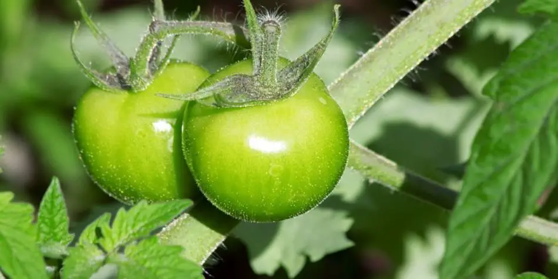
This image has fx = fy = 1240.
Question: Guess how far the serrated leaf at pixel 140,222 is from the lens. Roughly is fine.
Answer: 33 centimeters

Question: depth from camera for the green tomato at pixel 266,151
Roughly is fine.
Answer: 33 centimeters

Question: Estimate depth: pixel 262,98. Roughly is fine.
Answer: 33 centimeters

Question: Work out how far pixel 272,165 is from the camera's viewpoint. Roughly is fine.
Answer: 33 centimeters

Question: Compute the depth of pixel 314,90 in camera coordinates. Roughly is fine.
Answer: 34 centimeters

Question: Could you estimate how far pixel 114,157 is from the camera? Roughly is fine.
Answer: 36 centimeters

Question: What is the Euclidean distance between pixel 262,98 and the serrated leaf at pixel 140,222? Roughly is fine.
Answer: 5 centimeters

